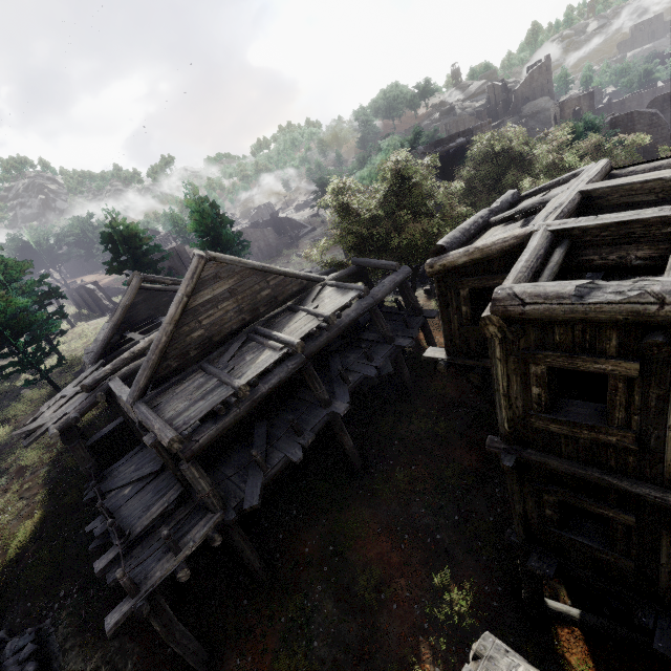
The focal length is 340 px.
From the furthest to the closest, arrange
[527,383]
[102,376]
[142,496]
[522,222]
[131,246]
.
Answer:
1. [131,246]
2. [102,376]
3. [142,496]
4. [522,222]
5. [527,383]

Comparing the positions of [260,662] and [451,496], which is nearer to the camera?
[260,662]

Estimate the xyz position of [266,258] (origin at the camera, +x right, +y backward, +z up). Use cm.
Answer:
(-1148, -5609, 1288)

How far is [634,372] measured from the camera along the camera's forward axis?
13.3ft

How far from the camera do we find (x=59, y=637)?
10703 mm

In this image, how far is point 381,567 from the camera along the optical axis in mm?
10156

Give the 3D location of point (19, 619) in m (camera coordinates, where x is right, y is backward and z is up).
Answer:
(-10.81, -11.48, -9.70)

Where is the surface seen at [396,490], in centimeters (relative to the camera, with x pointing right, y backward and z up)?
(218, -1192, -550)

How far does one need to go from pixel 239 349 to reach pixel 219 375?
4.37 feet

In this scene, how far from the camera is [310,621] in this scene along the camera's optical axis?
951cm

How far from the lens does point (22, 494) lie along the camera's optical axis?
1641 cm

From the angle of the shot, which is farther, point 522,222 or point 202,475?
point 202,475

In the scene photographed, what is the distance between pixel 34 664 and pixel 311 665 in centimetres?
836

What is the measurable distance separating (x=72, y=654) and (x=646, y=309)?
1665 centimetres

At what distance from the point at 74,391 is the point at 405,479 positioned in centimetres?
1394

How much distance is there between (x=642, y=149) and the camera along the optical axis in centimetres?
3812

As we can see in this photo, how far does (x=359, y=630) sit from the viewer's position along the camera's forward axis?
357 inches

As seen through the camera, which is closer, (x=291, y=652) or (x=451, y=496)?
(x=291, y=652)

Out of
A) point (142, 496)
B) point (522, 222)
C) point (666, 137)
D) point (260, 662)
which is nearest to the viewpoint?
point (522, 222)

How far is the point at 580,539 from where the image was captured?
236 inches

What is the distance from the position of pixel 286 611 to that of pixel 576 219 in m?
12.2

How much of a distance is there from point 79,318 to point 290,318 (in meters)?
51.2

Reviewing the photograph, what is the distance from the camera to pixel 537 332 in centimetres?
473
